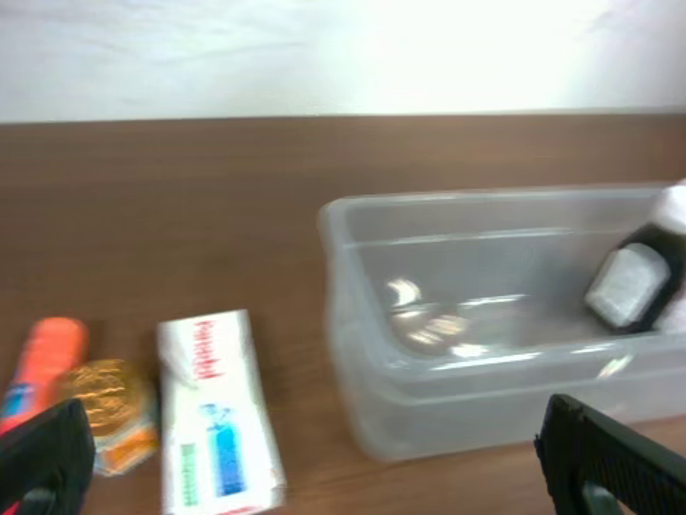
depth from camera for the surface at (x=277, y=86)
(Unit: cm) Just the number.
59.8
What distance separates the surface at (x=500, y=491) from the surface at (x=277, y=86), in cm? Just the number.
51.7
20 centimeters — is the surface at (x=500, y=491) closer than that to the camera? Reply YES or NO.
NO
